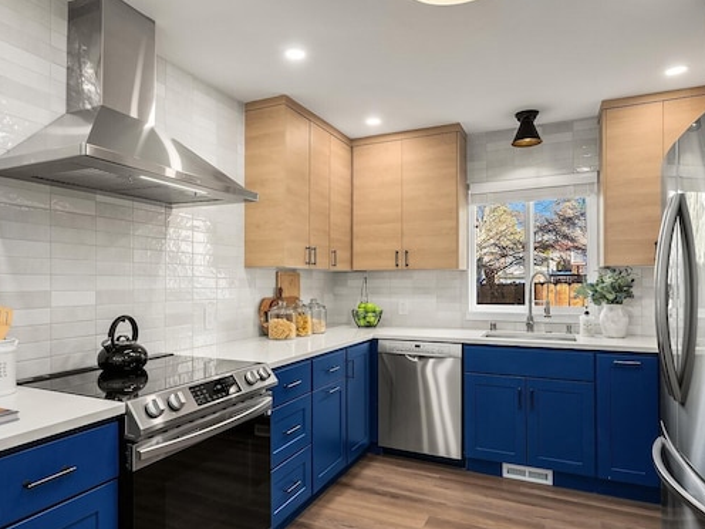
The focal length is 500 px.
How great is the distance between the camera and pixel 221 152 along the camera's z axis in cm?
317

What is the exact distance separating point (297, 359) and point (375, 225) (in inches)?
71.8

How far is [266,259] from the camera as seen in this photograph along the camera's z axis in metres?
3.31

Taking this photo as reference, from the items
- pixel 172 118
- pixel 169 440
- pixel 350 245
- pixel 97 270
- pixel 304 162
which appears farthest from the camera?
pixel 350 245

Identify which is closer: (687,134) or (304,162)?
(687,134)

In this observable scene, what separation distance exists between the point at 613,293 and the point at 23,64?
3648 mm

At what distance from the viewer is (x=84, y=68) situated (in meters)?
2.15

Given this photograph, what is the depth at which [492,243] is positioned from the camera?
4278 mm

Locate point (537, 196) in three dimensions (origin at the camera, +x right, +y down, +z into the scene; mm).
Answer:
(1466, -535, 4053)

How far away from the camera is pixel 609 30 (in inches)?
98.7

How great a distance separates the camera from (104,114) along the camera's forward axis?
6.72 feet

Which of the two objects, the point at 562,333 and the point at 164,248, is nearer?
the point at 164,248

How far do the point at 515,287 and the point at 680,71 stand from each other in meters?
1.84

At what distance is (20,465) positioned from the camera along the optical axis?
4.25 feet

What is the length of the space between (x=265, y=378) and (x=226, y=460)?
40cm

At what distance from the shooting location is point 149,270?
2615 millimetres

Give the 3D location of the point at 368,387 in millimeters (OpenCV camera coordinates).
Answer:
(116, 903, 3684)

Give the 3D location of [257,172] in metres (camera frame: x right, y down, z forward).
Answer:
(-0.64, -0.62, 3.36)

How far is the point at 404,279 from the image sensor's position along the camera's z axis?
4.42 m

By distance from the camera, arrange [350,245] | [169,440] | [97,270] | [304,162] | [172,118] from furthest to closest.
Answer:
1. [350,245]
2. [304,162]
3. [172,118]
4. [97,270]
5. [169,440]

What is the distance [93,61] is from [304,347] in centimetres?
182

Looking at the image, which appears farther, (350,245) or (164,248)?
(350,245)

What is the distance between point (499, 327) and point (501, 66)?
206 centimetres
